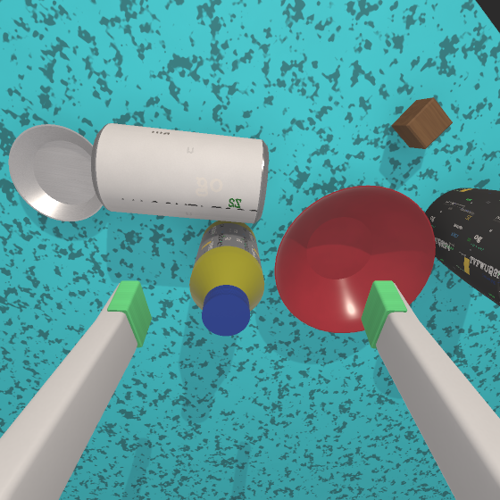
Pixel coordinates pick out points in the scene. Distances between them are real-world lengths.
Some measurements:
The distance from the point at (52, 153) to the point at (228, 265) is 18.6 cm.
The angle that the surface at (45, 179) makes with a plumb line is 90°.
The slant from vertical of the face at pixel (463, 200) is 5°.
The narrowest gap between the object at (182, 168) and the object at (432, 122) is 11.3 cm.
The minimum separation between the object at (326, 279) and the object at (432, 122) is 4.4 cm.
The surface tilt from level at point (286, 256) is 49°.
